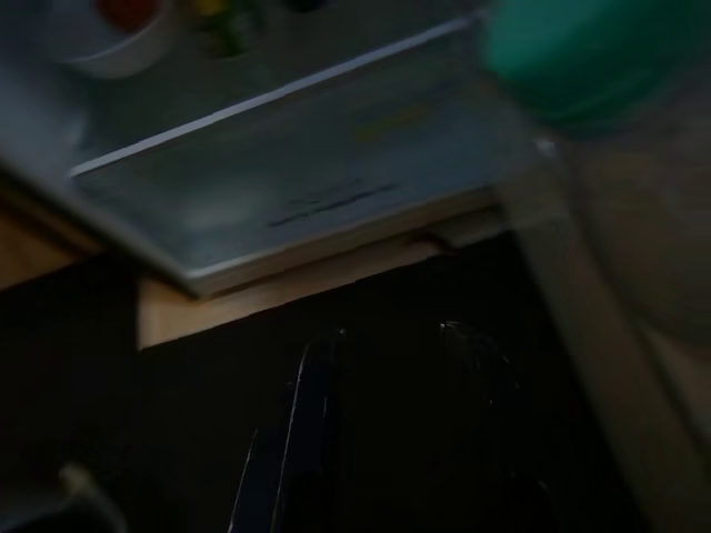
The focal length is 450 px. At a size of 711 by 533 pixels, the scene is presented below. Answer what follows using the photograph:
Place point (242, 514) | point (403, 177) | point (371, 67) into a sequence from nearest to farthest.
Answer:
point (242, 514)
point (371, 67)
point (403, 177)

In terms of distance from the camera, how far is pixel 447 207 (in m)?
0.559

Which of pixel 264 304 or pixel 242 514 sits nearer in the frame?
pixel 242 514

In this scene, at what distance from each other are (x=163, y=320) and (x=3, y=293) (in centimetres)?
33.3

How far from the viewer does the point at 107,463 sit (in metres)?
0.569

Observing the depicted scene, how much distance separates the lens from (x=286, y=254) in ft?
1.908

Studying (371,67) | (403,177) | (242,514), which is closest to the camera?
(242,514)

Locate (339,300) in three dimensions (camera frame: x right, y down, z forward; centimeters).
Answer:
(-2.1, 5.6, 59.6)

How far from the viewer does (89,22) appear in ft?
1.523

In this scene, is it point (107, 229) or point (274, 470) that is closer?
point (274, 470)

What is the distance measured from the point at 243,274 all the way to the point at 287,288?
0.201 ft

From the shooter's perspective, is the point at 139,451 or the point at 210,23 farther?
the point at 139,451

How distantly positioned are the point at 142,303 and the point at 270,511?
26.90 inches

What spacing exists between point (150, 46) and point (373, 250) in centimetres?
34.6

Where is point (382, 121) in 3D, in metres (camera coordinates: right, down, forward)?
(0.028, -0.141, 0.464)

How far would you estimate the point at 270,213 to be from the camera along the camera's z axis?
0.549 metres

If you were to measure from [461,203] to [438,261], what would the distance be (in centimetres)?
8.1

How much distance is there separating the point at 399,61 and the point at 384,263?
0.915 feet

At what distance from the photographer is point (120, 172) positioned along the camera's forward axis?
0.434 metres

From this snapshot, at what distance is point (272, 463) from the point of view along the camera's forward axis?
2.63 inches

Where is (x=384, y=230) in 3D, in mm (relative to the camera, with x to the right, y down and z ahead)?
(38, -36, 577)

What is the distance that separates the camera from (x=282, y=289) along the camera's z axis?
622mm

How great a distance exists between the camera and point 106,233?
47.6cm
